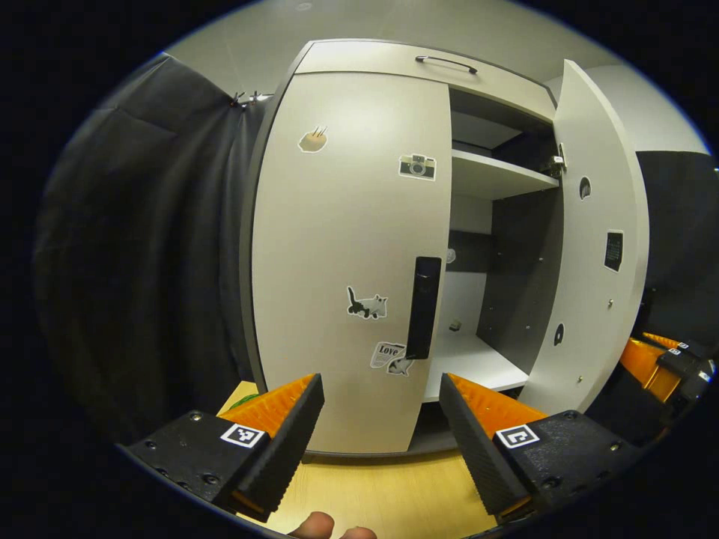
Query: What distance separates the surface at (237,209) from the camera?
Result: About 0.711 m.
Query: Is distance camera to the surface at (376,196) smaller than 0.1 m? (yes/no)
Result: No.
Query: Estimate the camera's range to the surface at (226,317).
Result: About 0.727 m.
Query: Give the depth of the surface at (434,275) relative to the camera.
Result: About 0.261 m.
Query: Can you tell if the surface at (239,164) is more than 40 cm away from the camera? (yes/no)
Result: Yes.
